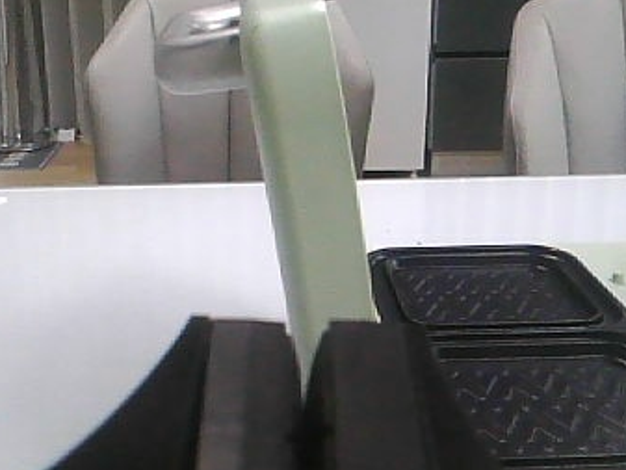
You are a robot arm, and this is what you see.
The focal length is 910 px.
Determine whether the spot at pixel [119, 162] is positioned at a distance of less than 620 mm from the camera. Reply YES or NO. NO
Find the depth of the spot at pixel [346, 199]. Estimated at 322 mm.
Say the depth of the spot at pixel [283, 409]. 97 mm or so.
If I'm looking through this camera, how far away is the spot at pixel [210, 439]? It's 91 mm away.
